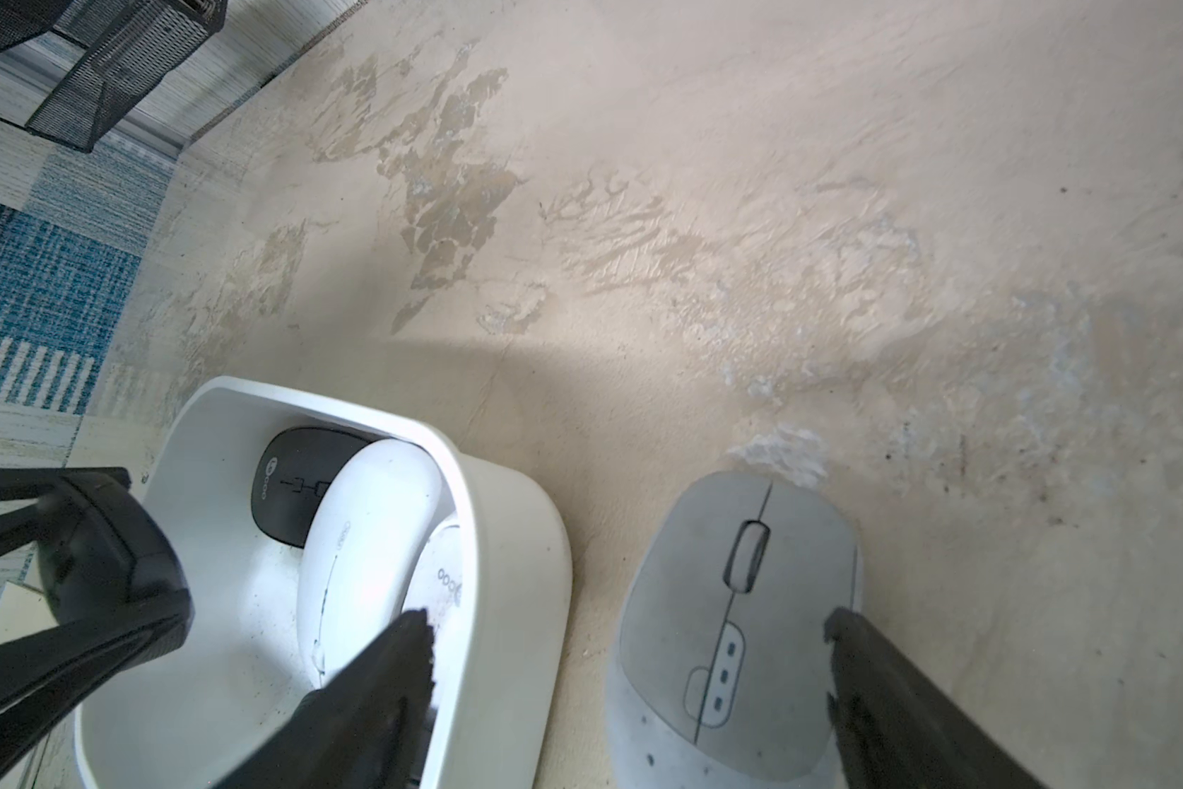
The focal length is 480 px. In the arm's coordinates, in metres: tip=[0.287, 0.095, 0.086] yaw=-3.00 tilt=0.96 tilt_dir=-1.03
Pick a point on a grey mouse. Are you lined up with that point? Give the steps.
Grey mouse: pixel (736, 614)
Where the gripper would land if lowered straight down: (699, 629)
Offset right in the picture ≈ 0.010 m
Offset up in the picture ≈ 0.004 m
Picture right, in the arm's axes = (cos(yaw), sin(yaw)) = (cos(-3.00), sin(-3.00)) = (-0.990, -0.141)
Picture up, in the arm's axes = (-sin(yaw), cos(yaw)) = (0.141, -0.990)
Move = offset right × picture right + offset up × picture up = 0.010 × (-0.990, -0.141) + 0.004 × (0.141, -0.990) = (-0.009, -0.005) m
Goal = tip + move = (0.287, 0.095) + (-0.009, -0.005) = (0.278, 0.090) m
Length of the move = √((-0.009)² + (-0.005)²) = 0.010 m
Lined up (within 0.02 m)? 0.010 < 0.02, so yes
